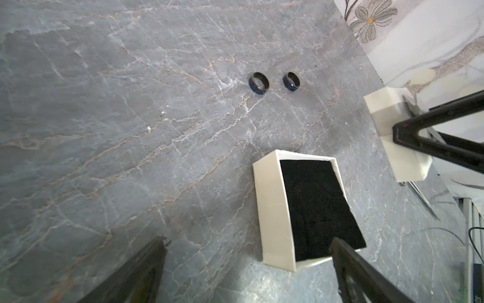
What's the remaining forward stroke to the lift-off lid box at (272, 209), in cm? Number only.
2.6

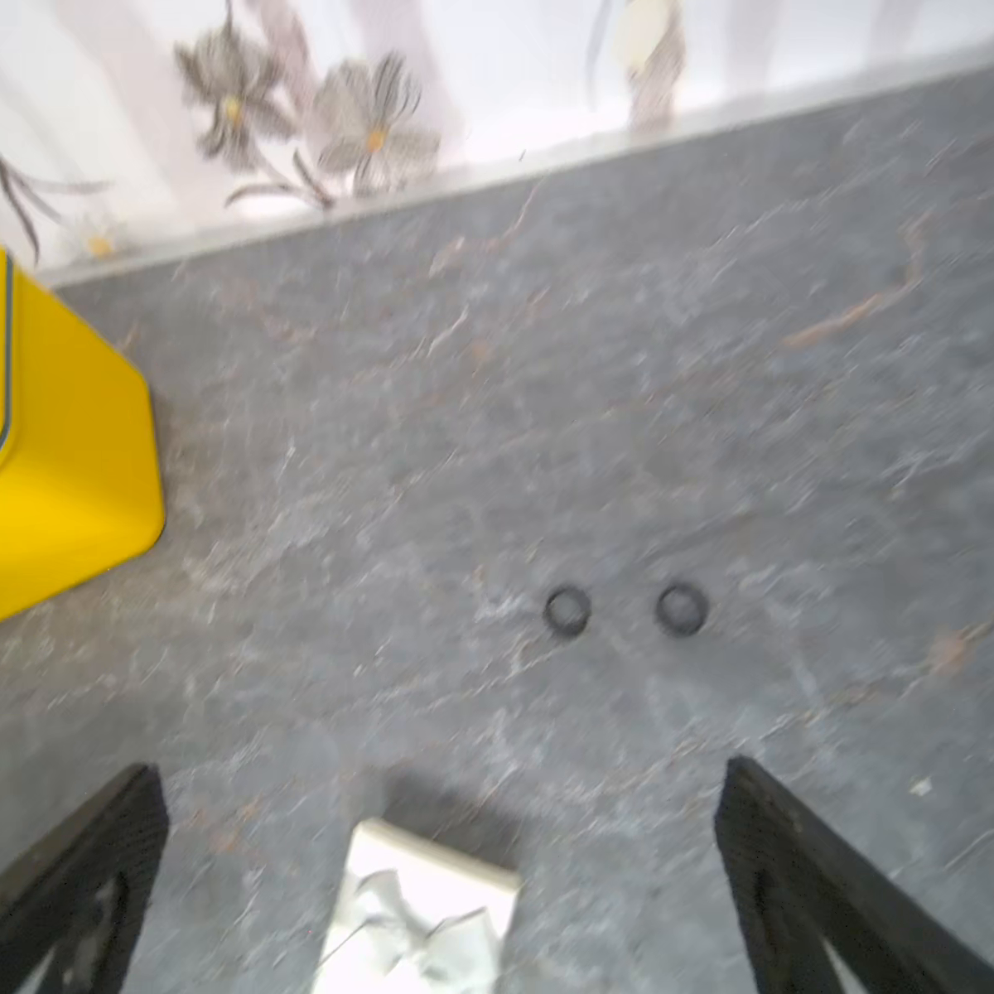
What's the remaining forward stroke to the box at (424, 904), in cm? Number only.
7.3

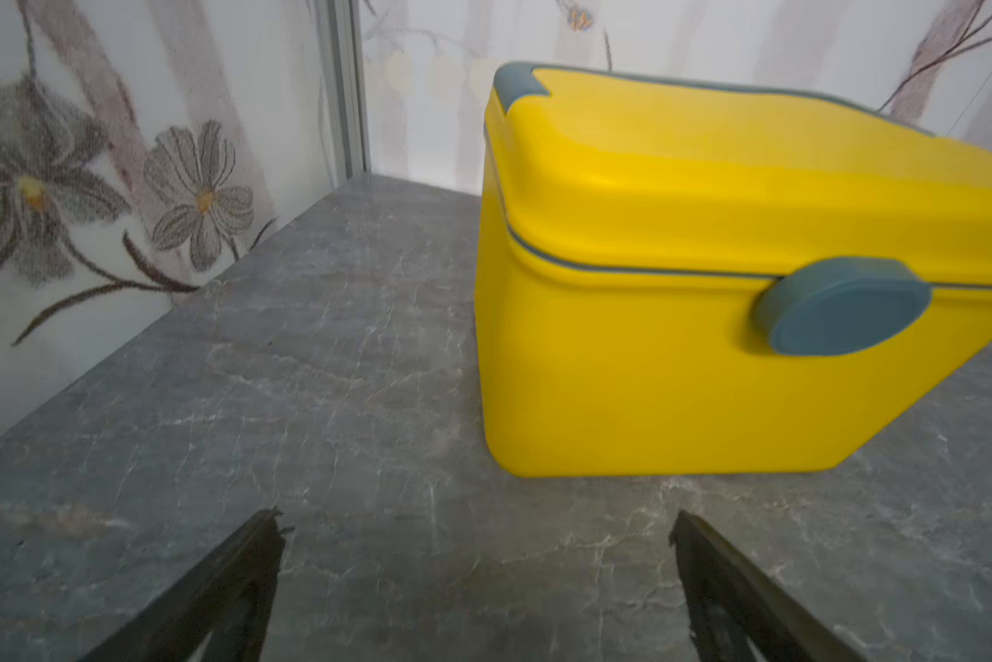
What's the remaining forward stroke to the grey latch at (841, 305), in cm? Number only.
4.1

